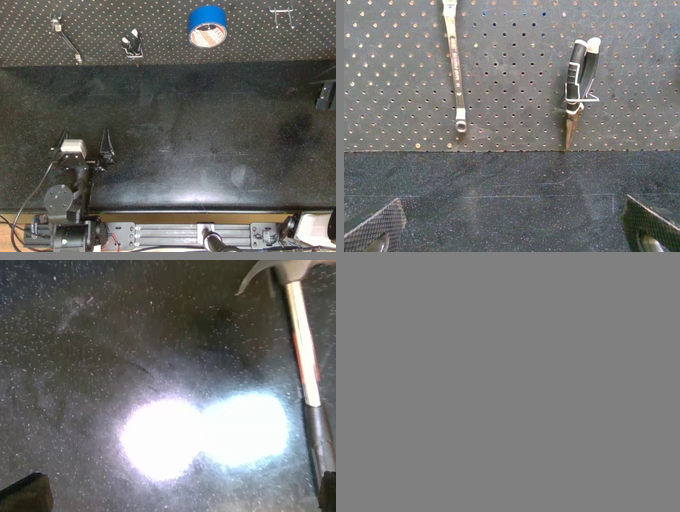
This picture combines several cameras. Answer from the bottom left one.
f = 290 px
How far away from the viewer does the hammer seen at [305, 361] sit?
185 mm
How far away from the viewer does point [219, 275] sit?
188 mm
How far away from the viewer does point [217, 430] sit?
207 mm
